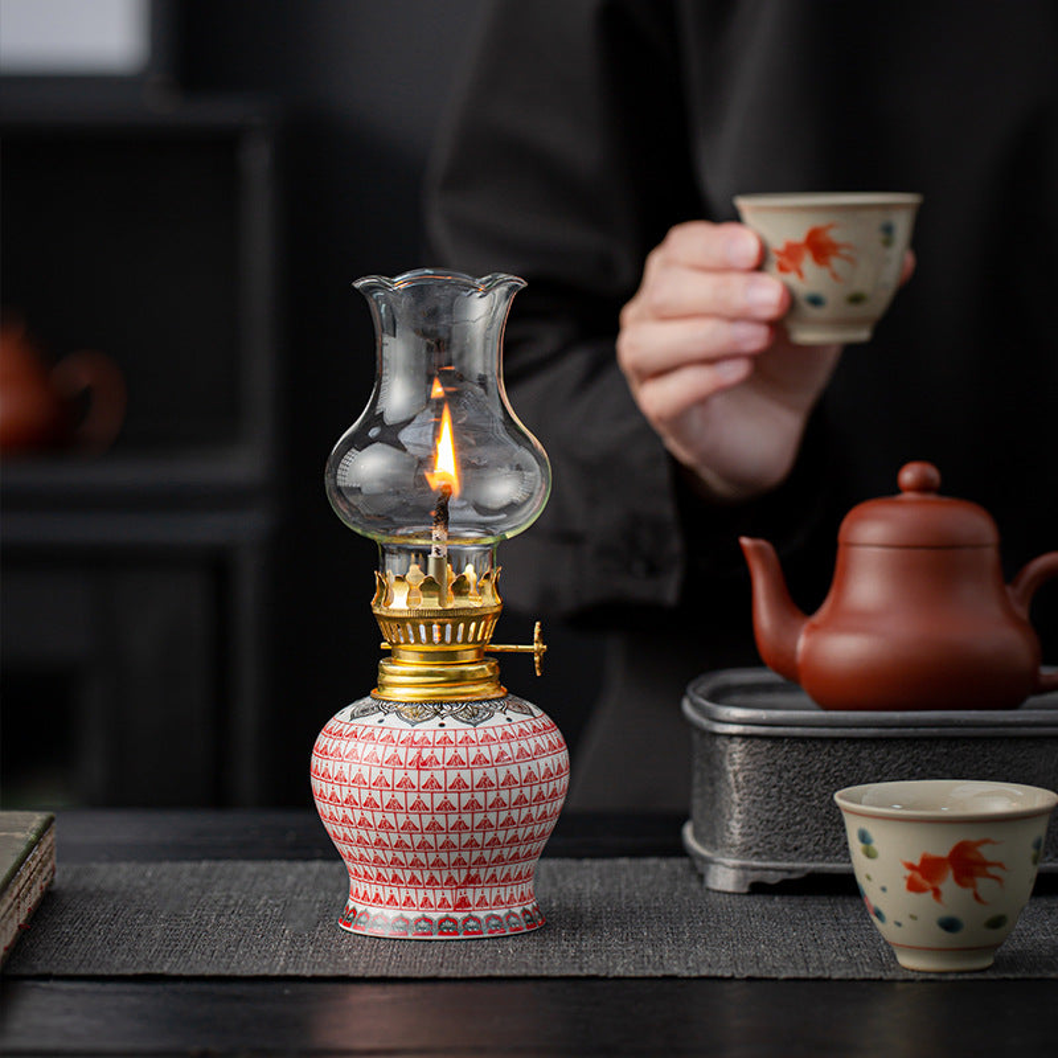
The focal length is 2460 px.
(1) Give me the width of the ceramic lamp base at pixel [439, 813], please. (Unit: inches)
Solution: 2.7 inches
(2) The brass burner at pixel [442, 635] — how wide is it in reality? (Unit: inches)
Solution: 1.7 inches
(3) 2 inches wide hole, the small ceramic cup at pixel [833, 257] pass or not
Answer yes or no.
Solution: no
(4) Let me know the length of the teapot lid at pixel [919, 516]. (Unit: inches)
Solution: 1.8 inches
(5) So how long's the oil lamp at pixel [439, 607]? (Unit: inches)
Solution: 7.7 inches
